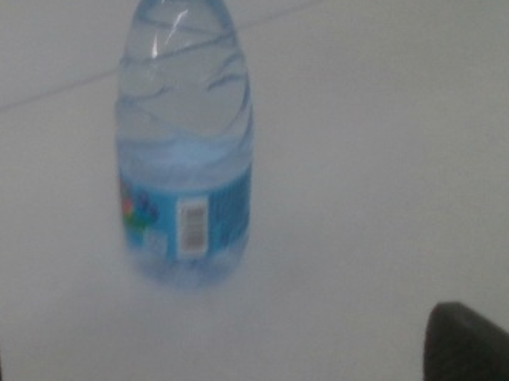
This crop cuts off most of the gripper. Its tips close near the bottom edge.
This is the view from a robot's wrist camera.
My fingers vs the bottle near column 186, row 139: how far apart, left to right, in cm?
Left: 0.3 centimetres
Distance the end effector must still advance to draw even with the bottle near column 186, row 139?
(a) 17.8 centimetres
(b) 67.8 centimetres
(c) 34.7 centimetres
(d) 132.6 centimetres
a
